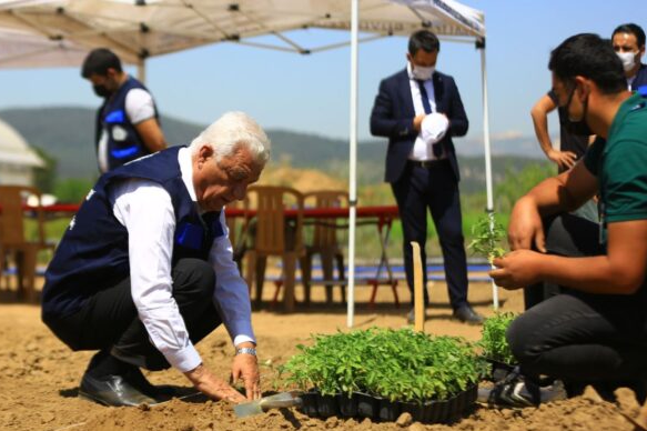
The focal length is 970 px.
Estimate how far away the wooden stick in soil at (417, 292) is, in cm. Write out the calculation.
Opposite edges: (417, 242), (419, 331)
Actual size ≈ 37.0 cm
Apparent size = √((419 - 417)² + (331 - 242)²) = 89 px
Distance from the camera = focal length · actual size / apparent size = 970 · 37.0 / 89 = 403.3 cm
